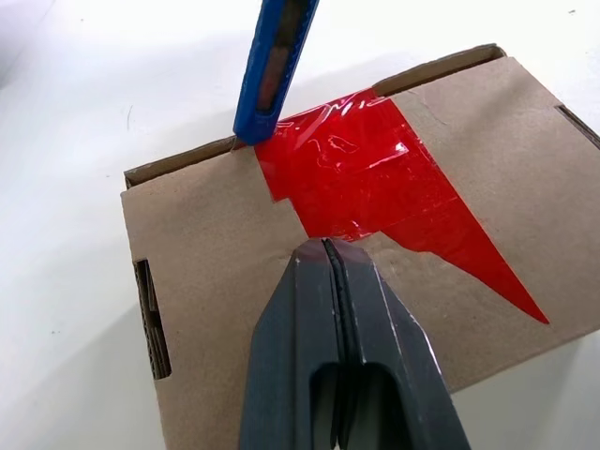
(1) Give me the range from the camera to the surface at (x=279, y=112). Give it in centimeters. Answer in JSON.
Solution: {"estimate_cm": 13}
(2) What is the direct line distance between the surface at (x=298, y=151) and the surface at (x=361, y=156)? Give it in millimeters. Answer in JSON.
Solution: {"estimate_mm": 21}
